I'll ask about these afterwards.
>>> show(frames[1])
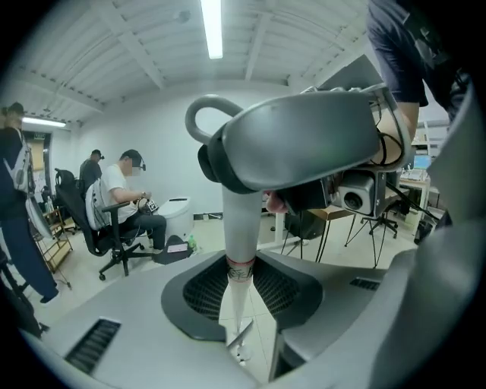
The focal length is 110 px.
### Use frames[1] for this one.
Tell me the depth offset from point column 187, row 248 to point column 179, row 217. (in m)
0.57 m

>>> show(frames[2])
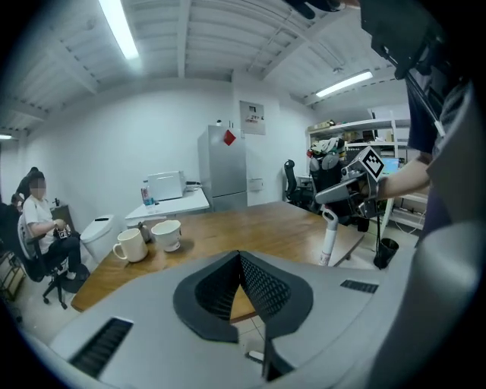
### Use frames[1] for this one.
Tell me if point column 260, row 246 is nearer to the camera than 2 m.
Yes

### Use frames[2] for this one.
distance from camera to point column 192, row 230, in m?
0.50 m

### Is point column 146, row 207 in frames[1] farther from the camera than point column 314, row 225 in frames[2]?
Yes

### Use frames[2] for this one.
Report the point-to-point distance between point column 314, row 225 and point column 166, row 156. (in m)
2.00 m

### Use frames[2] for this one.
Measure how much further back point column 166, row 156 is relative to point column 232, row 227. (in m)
1.07 m

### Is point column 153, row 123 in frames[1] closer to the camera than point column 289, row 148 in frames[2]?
Yes

